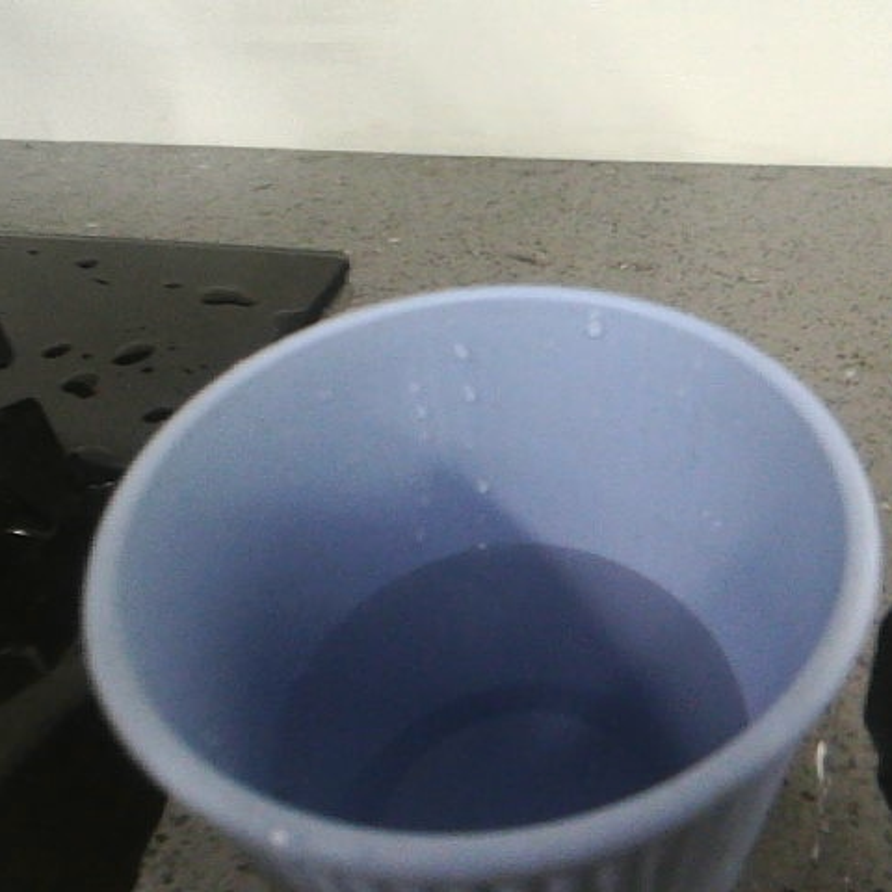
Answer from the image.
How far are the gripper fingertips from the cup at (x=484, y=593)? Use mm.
roughly 37 millimetres
